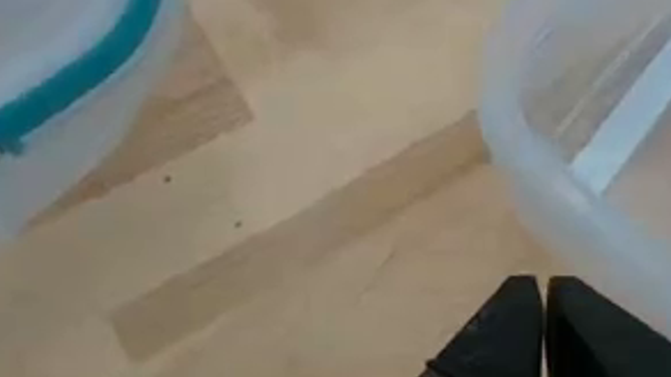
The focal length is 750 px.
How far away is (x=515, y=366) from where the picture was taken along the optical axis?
0.072 m

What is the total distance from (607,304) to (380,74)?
14.9cm

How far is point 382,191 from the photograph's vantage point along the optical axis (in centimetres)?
21.5

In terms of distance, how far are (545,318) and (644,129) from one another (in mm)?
154

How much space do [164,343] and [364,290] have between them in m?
0.053

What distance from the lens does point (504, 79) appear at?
0.490 feet

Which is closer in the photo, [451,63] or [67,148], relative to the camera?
[67,148]

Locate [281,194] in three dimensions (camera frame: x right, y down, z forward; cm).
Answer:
(-1.4, 0.2, 21.4)

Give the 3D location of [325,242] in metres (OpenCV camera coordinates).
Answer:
(-0.002, 0.015, 0.210)

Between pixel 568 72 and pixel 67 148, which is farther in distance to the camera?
pixel 568 72

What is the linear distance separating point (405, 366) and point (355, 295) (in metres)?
0.024

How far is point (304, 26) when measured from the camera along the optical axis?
0.230 meters

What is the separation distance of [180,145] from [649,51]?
14.9cm

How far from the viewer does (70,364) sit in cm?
19.8

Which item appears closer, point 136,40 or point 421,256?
point 136,40

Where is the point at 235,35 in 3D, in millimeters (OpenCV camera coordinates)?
(-29, -46, 228)

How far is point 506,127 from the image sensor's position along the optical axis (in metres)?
0.147

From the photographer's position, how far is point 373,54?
0.749 feet

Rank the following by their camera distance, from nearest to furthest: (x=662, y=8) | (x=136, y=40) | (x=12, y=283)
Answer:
(x=136, y=40) < (x=12, y=283) < (x=662, y=8)

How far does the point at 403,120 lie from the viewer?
0.222m

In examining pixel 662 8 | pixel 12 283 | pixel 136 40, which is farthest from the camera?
pixel 662 8

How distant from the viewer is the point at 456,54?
0.229m
